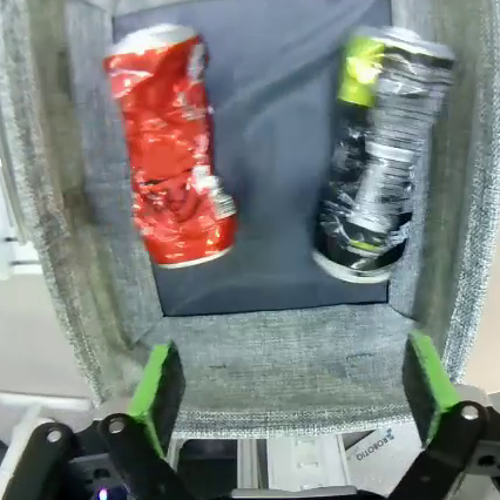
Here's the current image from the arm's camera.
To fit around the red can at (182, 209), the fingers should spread 39 millimeters.
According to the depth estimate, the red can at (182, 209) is 204 millimeters from the camera.
